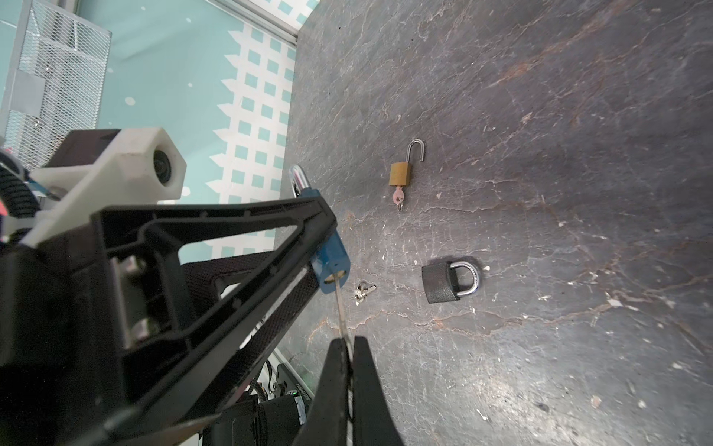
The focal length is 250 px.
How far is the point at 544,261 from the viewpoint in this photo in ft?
0.56

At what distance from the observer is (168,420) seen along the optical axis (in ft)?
0.22

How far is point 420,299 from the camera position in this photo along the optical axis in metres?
0.25

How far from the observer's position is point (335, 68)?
0.45 m

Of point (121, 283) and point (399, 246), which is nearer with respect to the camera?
point (121, 283)

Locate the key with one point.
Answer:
(340, 309)

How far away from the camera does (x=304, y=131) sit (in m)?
0.54

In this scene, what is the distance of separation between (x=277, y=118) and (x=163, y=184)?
607mm

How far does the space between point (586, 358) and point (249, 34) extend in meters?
0.83

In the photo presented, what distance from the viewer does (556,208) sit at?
17.0 cm

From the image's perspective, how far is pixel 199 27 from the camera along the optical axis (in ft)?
1.93

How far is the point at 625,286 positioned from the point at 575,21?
0.546 ft

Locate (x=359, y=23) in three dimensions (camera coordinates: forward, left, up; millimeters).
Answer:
(404, -14, 288)

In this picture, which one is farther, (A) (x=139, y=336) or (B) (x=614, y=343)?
(B) (x=614, y=343)

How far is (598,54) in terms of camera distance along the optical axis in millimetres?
161

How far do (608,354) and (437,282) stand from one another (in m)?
0.11

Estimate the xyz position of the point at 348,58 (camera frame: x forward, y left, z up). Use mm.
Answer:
(419, 3, 242)

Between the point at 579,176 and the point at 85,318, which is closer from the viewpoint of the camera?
the point at 85,318
